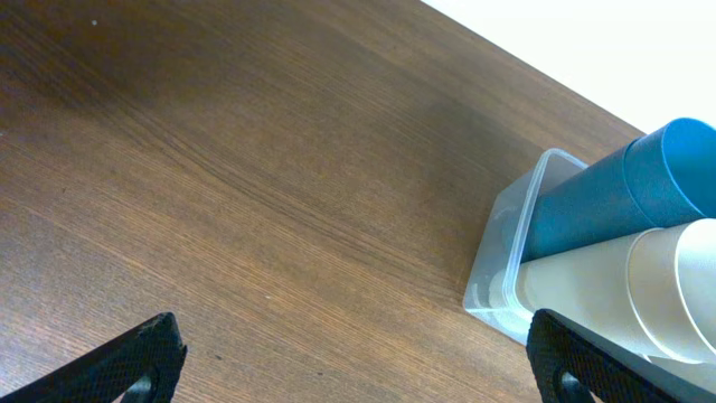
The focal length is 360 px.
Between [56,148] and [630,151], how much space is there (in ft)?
1.66

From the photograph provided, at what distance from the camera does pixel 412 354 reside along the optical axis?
35.9 cm

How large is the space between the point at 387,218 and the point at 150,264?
238 mm

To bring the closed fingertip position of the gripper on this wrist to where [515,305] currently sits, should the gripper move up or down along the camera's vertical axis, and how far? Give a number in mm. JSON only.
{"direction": "down", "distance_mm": 53}

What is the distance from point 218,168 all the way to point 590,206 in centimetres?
35.4

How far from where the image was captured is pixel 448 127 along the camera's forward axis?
48.2 centimetres

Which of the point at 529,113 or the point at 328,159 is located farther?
the point at 529,113

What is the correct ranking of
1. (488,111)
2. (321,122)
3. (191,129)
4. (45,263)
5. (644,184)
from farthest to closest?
(488,111), (321,122), (191,129), (45,263), (644,184)

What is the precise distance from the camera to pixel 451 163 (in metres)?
0.46

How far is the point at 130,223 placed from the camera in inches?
13.16

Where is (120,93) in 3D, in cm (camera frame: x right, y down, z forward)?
(-25.1, -11.4, 37.9)

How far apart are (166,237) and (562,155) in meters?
0.40

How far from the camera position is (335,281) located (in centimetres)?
36.5

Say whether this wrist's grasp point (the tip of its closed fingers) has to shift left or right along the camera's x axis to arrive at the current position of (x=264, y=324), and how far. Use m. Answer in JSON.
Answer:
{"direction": "left", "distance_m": 0.085}

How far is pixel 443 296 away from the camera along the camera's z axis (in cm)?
39.1

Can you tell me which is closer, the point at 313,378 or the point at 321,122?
the point at 313,378

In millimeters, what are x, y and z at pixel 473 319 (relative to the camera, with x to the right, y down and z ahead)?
(124, 127, 390)

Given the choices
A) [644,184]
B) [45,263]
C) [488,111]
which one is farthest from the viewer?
[488,111]

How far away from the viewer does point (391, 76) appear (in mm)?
488

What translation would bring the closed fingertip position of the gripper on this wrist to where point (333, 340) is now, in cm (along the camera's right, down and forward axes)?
(-2.2, 9.8, 24.9)

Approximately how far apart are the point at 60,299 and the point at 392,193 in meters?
0.32

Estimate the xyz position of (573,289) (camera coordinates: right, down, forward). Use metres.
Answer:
(0.170, 0.069, 0.285)

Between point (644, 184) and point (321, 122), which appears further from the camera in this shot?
point (321, 122)

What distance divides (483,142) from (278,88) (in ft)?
0.91

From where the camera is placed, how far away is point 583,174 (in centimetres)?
33.6

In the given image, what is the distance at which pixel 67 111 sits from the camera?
357 mm

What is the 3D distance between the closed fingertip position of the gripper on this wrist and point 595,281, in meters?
0.25
